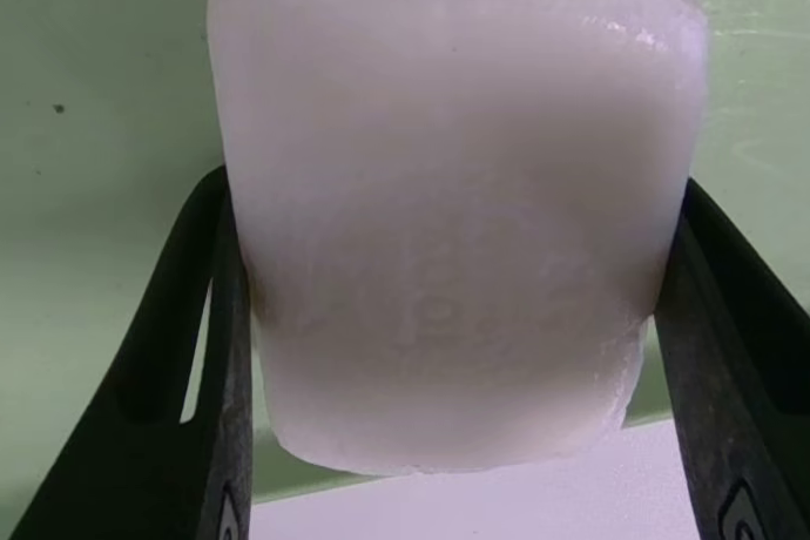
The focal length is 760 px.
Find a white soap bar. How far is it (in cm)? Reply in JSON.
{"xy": [459, 54], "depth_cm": 9.2}
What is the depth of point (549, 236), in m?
0.104
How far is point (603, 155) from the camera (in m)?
0.099
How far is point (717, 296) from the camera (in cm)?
9.7
